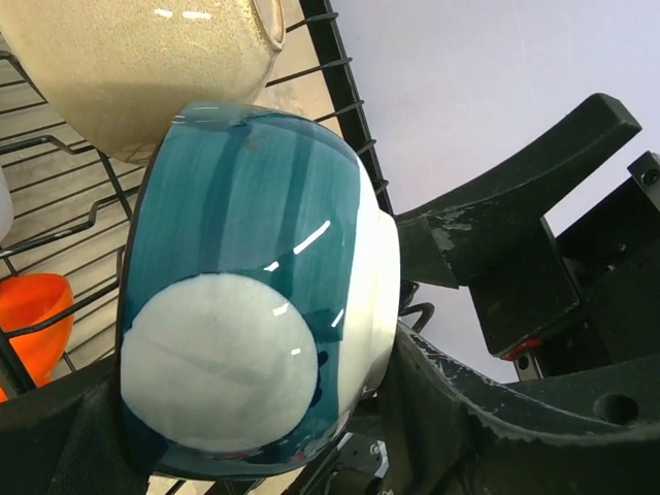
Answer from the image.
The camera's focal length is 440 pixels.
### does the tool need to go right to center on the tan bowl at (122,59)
no

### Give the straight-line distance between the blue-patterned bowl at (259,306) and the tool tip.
roughly 2.3in

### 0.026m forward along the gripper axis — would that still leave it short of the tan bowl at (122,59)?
yes

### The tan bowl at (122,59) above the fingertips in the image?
yes

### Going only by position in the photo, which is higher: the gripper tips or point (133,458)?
the gripper tips

